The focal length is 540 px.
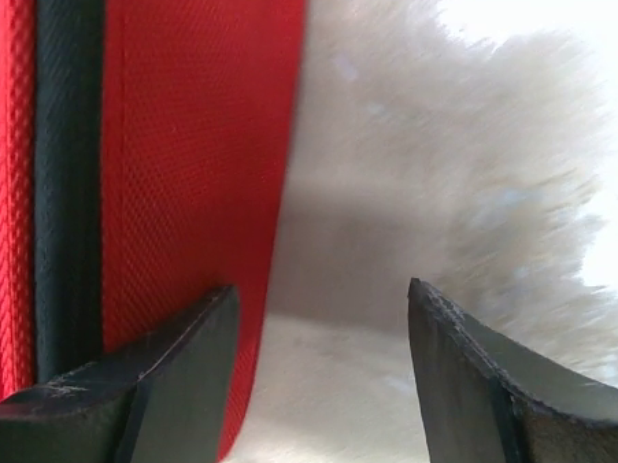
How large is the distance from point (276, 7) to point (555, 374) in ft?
0.35

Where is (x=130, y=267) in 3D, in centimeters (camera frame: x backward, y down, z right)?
(-11.2, 0.7, -3.7)

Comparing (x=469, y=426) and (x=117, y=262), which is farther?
(x=117, y=262)

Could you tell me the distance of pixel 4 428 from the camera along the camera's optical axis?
0.148ft

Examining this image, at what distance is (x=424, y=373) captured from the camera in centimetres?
12.6

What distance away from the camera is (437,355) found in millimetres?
111

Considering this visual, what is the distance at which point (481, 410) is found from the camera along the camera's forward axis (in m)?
0.08

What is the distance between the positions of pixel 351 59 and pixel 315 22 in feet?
0.05

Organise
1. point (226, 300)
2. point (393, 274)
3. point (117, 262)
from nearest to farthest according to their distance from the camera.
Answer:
point (117, 262), point (226, 300), point (393, 274)

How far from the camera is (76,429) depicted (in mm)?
57

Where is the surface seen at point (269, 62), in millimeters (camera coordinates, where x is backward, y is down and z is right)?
(-140, -44, -10)

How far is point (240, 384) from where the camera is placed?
177mm

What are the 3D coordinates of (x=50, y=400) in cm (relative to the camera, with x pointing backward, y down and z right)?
(-7.1, 2.2, -3.4)

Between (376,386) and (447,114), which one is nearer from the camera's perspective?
(447,114)

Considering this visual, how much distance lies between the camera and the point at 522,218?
0.14 meters

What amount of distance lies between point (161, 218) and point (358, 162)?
0.06 meters

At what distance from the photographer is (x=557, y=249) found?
0.14 m

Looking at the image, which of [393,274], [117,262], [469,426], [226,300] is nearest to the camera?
[469,426]

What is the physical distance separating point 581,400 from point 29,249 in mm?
94

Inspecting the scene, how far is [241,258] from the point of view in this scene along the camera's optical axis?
15.2 centimetres

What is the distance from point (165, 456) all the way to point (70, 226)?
4.4 centimetres

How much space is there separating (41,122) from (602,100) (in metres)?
0.12

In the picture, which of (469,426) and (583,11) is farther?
(583,11)
